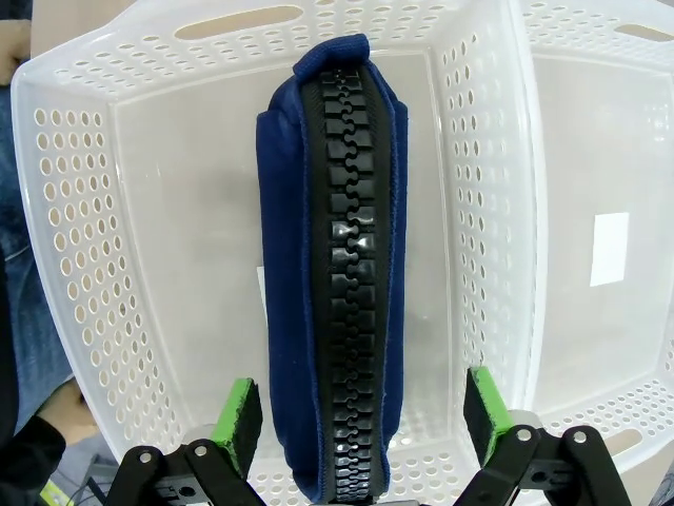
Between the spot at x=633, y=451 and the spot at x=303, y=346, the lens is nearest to the spot at x=303, y=346.
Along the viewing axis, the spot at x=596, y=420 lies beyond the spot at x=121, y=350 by 51 mm.
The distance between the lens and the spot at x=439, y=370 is 236 mm.
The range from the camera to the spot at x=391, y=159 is 117 mm.
